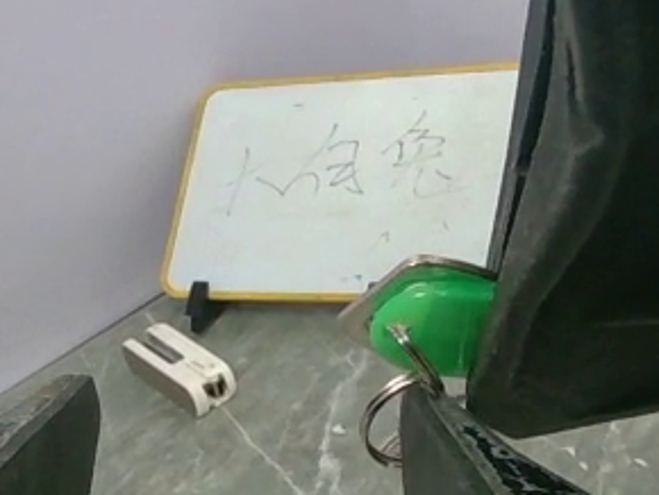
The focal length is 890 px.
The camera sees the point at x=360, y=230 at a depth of 70.4 centimetres.
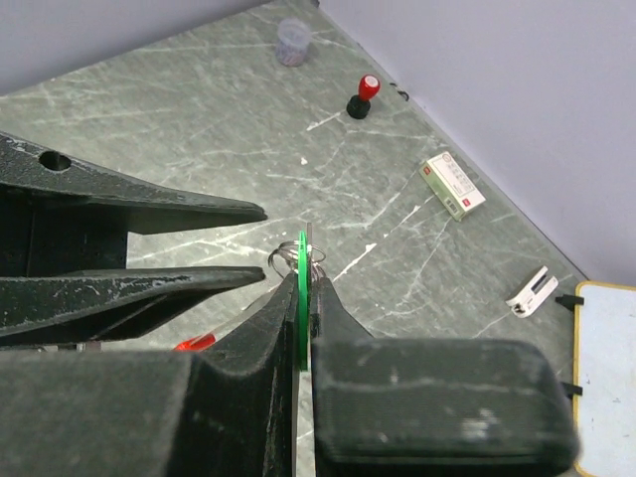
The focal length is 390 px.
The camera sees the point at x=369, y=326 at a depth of 56.3 centimetres.
